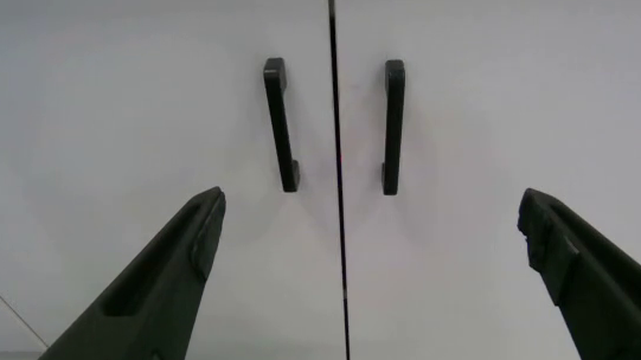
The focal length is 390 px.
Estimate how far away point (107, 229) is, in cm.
33.3
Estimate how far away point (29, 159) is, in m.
0.29
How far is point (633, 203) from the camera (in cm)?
30.0
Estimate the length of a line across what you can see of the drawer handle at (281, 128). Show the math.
Physical span ≈ 9.3 cm
Endpoints: (272, 58), (290, 191)
Apparent span = sqrt((290 - 272)^2 + (191 - 58)^2) = 134 px
